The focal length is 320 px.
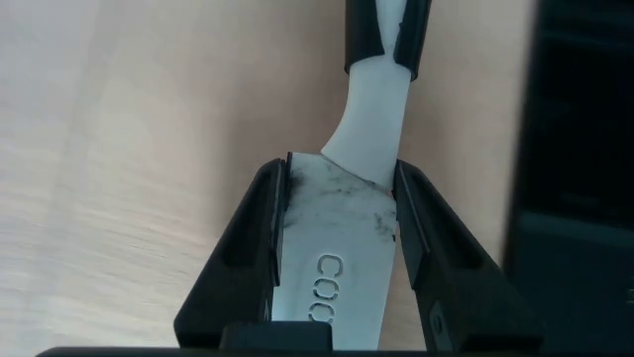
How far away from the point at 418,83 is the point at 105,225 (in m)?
0.161

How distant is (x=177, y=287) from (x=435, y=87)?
0.151 meters

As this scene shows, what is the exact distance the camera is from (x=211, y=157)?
0.151 m

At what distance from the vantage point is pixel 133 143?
0.153 meters

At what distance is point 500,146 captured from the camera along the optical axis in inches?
5.94

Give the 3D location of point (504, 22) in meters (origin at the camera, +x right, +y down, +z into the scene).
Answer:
(0.093, -0.076, 0.158)

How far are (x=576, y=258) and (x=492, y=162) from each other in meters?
0.057

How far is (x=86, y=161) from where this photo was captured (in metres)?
0.152

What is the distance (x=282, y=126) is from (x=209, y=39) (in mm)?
58

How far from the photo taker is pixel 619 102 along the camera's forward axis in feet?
0.495

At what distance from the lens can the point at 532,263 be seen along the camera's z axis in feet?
0.478

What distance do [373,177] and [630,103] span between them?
0.440 ft

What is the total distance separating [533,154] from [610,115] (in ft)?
0.135

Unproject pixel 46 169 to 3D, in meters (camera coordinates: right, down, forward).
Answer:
(-0.128, -0.004, 0.152)

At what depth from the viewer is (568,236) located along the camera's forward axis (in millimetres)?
147

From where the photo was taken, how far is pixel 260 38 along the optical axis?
0.521 feet

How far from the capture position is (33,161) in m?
0.153

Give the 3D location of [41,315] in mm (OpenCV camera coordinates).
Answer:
(-123, 62, 144)
